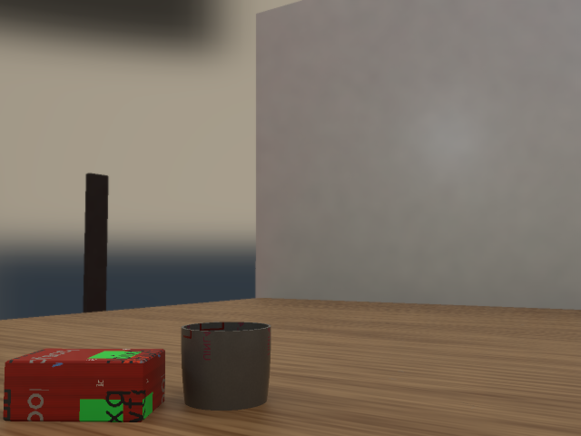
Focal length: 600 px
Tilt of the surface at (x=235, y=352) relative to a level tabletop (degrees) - 89°
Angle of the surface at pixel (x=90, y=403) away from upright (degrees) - 0°
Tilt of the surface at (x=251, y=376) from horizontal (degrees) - 86°
